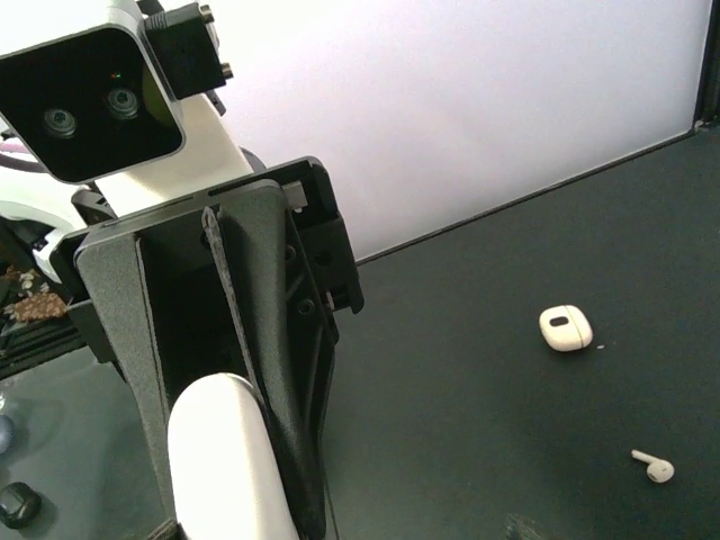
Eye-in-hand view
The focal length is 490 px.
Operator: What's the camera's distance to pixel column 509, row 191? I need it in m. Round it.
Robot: 0.79
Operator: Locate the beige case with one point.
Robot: column 566, row 326
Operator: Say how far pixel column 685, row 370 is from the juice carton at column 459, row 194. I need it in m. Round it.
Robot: no juice carton visible
